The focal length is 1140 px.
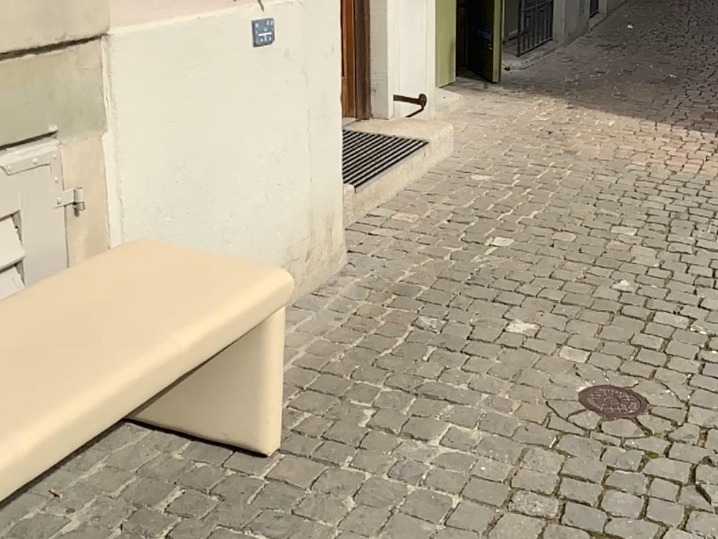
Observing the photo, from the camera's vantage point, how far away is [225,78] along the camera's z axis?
3.25 meters

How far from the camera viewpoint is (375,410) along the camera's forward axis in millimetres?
3071

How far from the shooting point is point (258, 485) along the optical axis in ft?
8.88

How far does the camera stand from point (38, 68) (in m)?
2.58

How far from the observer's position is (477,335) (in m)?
3.56

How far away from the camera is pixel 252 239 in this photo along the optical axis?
3.53 meters

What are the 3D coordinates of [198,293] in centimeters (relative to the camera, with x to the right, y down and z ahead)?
(-35, 5, 253)

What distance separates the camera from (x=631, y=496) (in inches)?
106

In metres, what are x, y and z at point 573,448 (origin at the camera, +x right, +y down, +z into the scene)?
(0.55, 0.46, 2.91)

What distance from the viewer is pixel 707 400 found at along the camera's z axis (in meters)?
3.20

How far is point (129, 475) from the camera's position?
8.99 feet

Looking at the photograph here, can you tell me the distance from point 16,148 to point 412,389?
4.13ft

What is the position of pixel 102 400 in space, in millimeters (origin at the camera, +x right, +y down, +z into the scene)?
(-458, 233, 2093)
